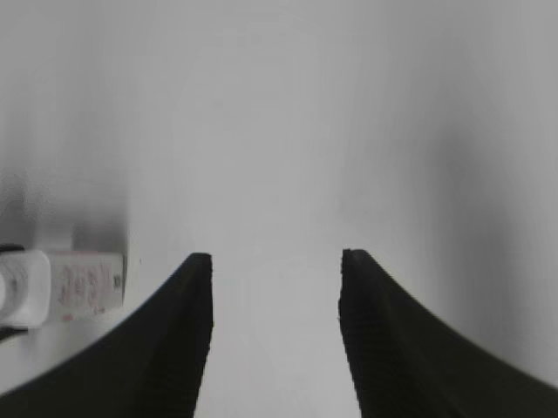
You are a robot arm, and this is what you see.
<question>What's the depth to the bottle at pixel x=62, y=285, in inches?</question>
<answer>Maybe 12.9 in.</answer>
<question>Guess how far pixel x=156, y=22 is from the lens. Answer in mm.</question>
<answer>Close to 417 mm.</answer>
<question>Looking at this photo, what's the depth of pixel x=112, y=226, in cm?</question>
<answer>40.6 cm or so.</answer>
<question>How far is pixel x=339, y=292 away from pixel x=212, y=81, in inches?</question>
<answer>Somewhere around 8.6 in.</answer>
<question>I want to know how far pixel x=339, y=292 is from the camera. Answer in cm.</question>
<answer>Estimated at 34.6 cm.</answer>
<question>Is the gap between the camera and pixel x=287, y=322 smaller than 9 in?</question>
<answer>No.</answer>
